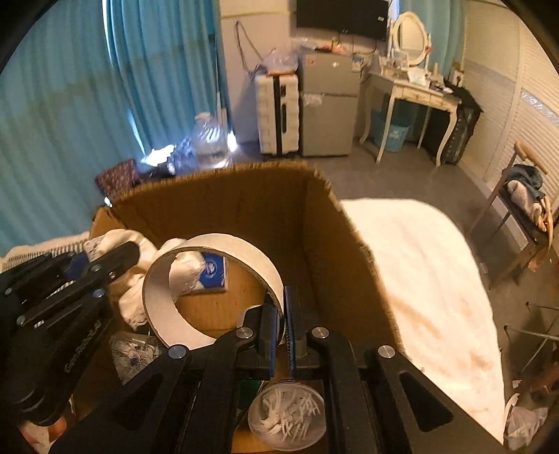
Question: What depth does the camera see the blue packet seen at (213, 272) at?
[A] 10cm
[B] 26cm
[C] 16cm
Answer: B

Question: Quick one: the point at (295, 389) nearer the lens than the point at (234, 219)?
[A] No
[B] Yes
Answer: B

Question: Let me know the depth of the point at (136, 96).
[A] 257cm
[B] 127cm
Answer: B

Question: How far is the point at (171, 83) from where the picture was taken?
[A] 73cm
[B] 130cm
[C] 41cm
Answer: B

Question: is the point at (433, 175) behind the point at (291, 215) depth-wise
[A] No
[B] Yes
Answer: B

